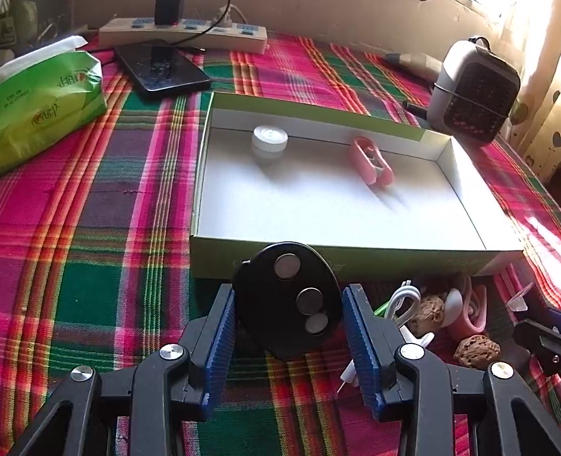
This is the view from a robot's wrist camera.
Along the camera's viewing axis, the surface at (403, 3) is 483mm out.
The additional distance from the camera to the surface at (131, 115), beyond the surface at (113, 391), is 178mm.
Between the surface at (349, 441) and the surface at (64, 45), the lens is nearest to the surface at (349, 441).
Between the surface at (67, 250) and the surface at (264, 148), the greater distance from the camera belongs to the surface at (264, 148).
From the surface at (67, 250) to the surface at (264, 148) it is 155mm.
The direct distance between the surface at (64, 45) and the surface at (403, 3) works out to 623mm.
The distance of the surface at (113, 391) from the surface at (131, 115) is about 246mm.
